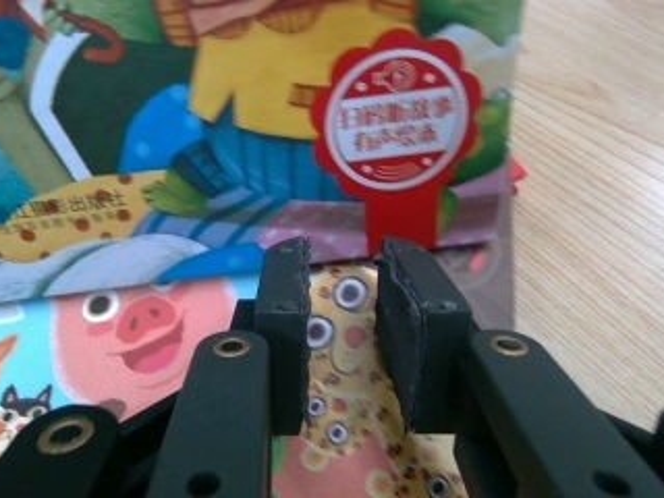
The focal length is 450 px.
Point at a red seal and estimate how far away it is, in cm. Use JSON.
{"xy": [393, 108], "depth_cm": 10.1}
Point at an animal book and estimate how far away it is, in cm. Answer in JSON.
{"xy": [115, 140], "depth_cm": 10.4}
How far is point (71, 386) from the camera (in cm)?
11.0
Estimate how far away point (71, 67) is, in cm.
9.5
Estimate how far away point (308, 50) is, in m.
0.094
